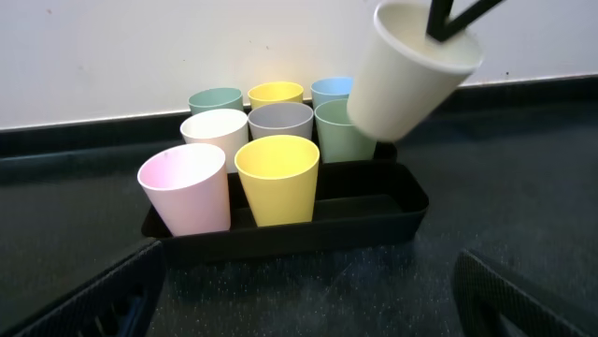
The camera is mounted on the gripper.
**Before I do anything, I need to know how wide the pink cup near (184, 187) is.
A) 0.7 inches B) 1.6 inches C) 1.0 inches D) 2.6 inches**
D

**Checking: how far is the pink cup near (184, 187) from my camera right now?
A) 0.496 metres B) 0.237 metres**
B

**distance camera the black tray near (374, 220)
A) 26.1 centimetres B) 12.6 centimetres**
A

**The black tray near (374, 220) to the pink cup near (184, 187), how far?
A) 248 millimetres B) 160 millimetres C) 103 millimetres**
B

